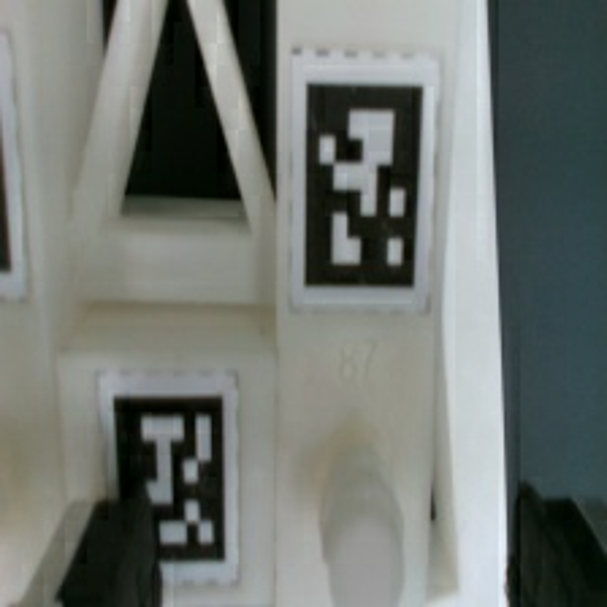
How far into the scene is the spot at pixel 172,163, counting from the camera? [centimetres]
16.7 centimetres
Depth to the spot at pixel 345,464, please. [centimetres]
7.8 centimetres
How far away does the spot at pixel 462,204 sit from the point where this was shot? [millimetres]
150 millimetres
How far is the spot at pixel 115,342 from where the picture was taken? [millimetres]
79 millimetres
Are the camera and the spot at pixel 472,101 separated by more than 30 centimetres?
no
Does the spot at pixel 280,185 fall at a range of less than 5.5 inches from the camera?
yes
